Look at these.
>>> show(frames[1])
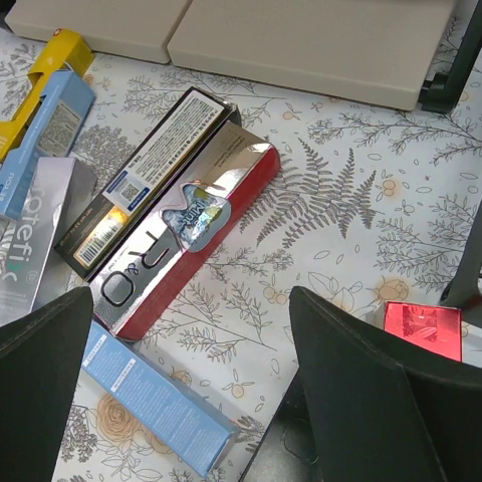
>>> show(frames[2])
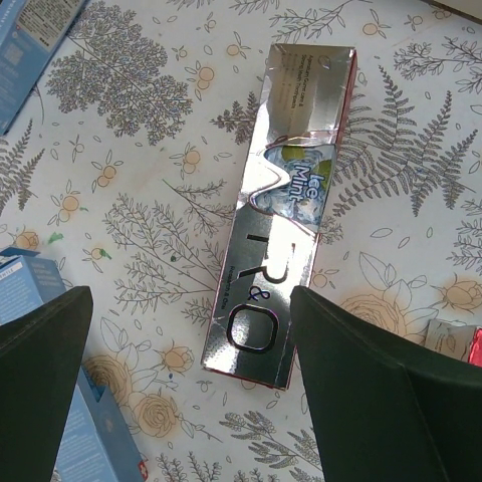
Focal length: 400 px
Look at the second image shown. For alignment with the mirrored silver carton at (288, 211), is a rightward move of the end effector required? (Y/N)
Y

